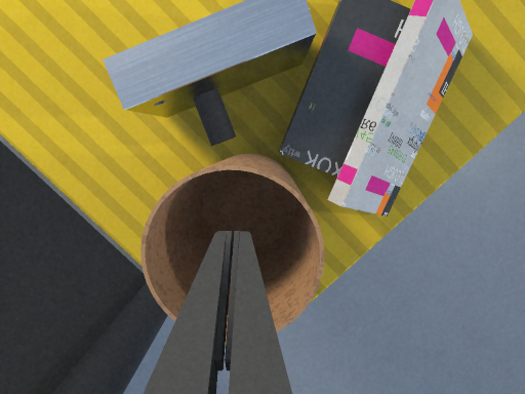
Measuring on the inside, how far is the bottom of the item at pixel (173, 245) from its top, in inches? 5
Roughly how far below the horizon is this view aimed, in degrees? 80
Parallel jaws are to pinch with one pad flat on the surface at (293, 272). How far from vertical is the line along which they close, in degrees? 90
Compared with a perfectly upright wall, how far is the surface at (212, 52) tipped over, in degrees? 90
